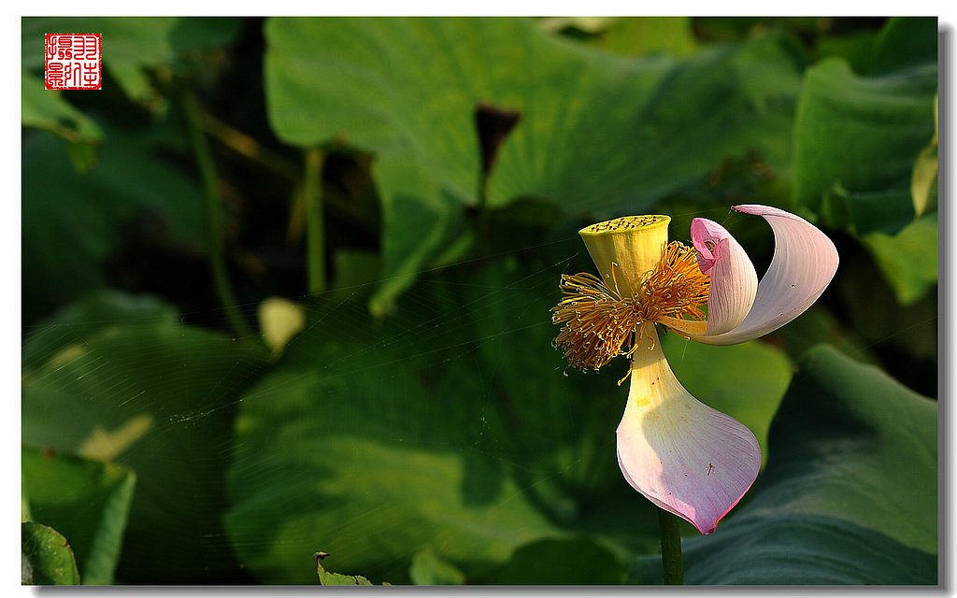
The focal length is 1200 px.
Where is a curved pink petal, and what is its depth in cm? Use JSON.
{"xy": [682, 443], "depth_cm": 55.0}
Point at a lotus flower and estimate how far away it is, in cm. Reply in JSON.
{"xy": [678, 300], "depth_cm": 56.1}
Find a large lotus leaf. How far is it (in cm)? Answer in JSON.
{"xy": [444, 438], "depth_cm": 81.9}
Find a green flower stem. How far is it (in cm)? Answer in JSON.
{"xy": [212, 214], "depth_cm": 99.5}
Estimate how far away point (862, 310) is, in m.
0.963
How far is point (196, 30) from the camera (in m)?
0.860
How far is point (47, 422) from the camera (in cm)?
88.5
